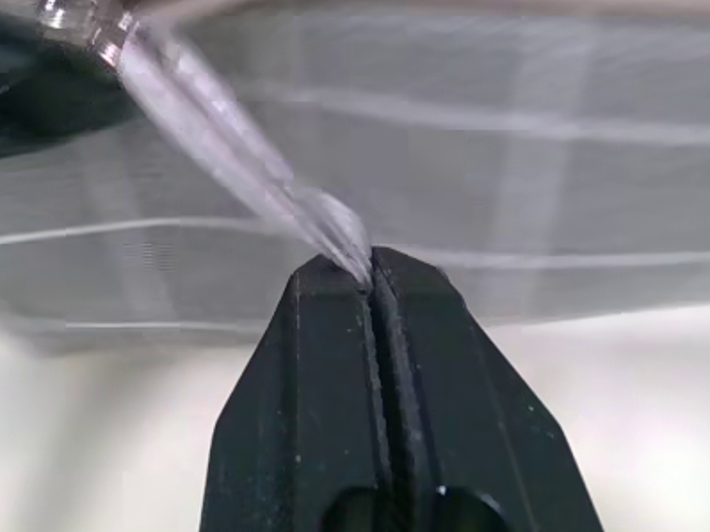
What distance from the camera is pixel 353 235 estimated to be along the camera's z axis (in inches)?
3.43

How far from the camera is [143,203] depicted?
0.411 feet

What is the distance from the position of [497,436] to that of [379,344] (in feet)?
0.051

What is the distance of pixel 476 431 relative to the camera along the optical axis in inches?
2.54

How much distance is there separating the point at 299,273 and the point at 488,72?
46 millimetres

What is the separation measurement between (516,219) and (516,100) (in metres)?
0.027

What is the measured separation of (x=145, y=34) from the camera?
8.5cm

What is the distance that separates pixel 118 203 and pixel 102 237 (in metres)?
0.015

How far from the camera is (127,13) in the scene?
85 mm

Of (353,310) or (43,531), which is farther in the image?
(43,531)

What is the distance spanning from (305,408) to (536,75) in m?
0.068

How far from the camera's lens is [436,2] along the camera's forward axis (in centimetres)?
9.2

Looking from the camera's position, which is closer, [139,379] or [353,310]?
[353,310]

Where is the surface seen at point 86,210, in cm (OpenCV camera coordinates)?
(-4.9, -1.0, 12.5)

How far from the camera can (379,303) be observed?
3.10 inches

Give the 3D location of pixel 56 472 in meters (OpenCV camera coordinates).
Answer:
(-0.073, 0.050, 0.168)

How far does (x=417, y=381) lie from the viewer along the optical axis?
0.068 metres

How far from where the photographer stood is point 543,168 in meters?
0.122

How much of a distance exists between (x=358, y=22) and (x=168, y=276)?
3.11 inches

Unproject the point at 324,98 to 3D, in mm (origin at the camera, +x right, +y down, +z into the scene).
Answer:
(-4, -25, 102)
